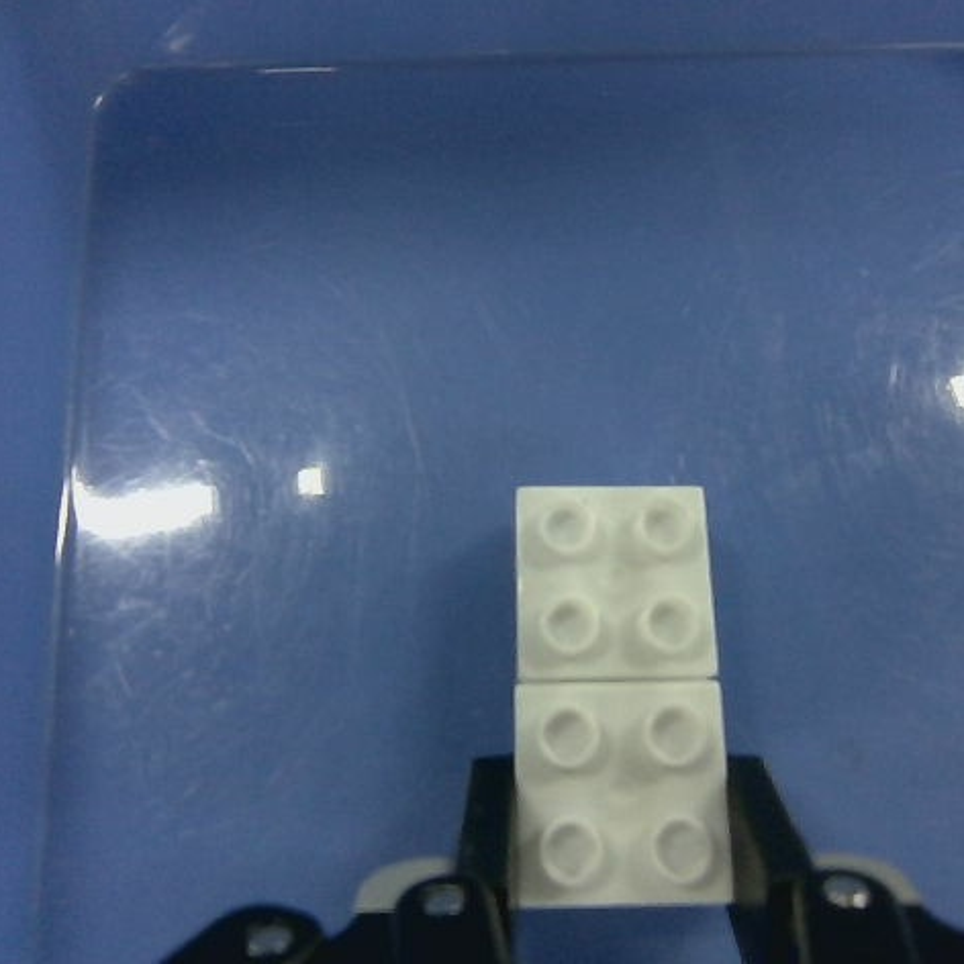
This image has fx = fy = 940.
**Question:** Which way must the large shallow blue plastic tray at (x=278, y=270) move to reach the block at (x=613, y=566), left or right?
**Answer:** right

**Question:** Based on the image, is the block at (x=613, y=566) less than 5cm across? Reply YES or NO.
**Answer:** YES

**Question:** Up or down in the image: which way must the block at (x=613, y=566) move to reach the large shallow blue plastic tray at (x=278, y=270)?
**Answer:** up

